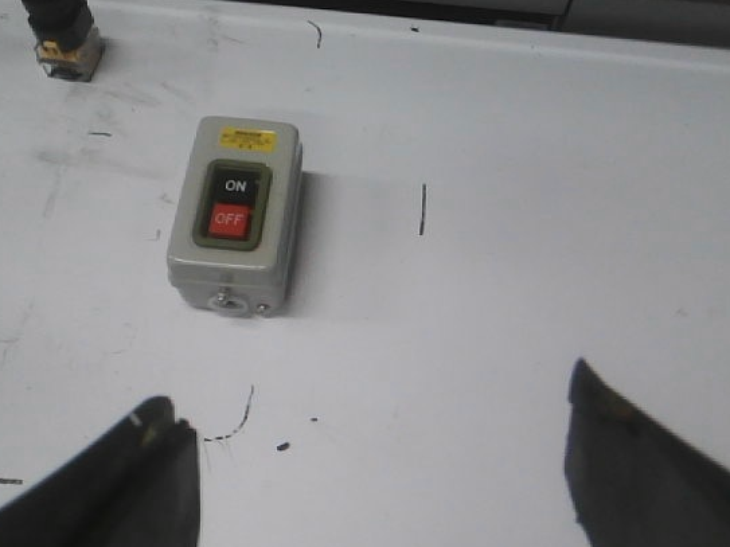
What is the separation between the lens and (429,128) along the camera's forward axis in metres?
0.432

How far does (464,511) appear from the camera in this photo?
320 mm

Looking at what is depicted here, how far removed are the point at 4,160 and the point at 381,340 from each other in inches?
9.96

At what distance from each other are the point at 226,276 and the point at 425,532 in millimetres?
154

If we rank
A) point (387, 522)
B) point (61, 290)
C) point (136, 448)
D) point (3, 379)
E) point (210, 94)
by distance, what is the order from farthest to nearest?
point (210, 94)
point (61, 290)
point (3, 379)
point (387, 522)
point (136, 448)

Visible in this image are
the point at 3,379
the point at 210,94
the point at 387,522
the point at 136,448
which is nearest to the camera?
the point at 136,448

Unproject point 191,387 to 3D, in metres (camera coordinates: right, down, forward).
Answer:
(-0.089, 0.058, 0.342)

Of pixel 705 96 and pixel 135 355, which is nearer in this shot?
pixel 135 355

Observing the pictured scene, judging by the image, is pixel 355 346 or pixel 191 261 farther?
pixel 355 346

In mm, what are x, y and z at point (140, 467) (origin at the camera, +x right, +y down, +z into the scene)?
(-31, 27, 94)

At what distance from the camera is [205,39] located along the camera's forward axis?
0.458m

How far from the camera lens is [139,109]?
426mm

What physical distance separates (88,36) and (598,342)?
362mm

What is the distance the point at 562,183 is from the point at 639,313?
94 millimetres

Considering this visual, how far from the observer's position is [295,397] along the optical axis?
342 mm

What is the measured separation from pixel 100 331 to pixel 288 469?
0.410ft

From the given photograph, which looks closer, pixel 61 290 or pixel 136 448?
pixel 136 448

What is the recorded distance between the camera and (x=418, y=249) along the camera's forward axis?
0.388 metres

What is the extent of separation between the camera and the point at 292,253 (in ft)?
1.251

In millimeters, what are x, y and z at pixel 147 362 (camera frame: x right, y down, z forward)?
(-113, 46, 346)

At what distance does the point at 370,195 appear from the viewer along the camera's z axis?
40.4 cm

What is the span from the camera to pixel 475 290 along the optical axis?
37.7 cm

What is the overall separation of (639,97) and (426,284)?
213mm
